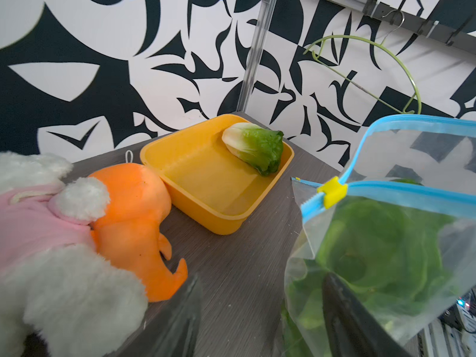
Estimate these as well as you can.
Input: In which direction, right or left, would the orange plush toy travel across the frame if it were brought toward the middle?
Output: right
Input: Suppose the orange plush toy were carried across to the other side of the gripper. Would the gripper then be to the right of it, as the camera sees it?
Output: no
